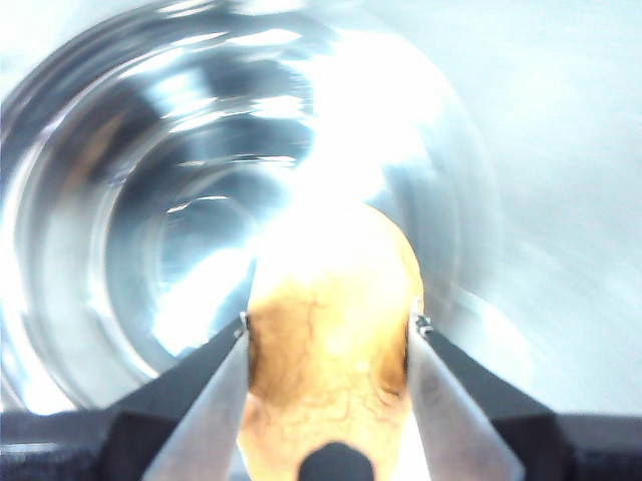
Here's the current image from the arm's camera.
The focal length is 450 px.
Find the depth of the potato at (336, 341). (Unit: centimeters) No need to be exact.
12

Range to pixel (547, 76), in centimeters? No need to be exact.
35

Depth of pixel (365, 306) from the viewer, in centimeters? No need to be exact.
12

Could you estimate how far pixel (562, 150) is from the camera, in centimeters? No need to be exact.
35

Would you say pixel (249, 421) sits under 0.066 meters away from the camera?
No.

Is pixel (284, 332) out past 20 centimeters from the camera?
No.

